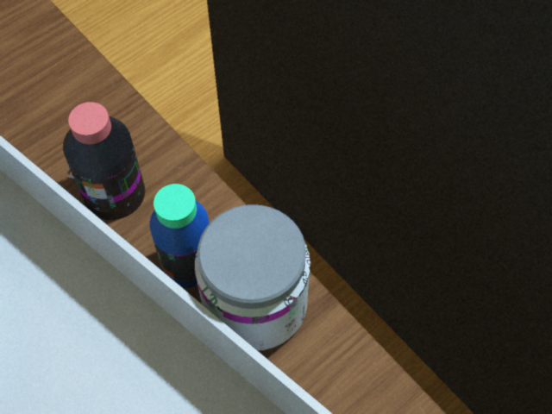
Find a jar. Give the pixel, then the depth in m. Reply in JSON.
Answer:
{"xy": [254, 273], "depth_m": 0.601}

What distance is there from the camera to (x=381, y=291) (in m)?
1.32

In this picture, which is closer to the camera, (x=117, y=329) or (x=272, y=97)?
(x=117, y=329)

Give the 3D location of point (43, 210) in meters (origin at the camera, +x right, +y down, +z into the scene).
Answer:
(-0.201, 0.003, 0.736)

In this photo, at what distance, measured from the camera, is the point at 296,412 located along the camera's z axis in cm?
62.4

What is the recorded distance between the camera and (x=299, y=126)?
1.19m

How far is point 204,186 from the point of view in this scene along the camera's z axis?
2.459 ft

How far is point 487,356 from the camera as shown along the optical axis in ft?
3.77

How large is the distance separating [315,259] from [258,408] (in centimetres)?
79.9

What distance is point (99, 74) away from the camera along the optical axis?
0.81m

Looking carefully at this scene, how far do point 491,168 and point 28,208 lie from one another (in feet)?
1.49

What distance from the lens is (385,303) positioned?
1.33 meters

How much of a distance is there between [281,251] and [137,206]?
180mm

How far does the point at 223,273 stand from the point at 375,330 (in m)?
0.82

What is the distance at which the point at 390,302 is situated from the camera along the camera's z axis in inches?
51.83

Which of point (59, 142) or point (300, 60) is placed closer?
point (59, 142)

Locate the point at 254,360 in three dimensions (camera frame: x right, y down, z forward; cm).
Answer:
(-1.5, 10.8, 59.9)

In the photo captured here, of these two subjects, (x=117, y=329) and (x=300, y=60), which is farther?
(x=300, y=60)
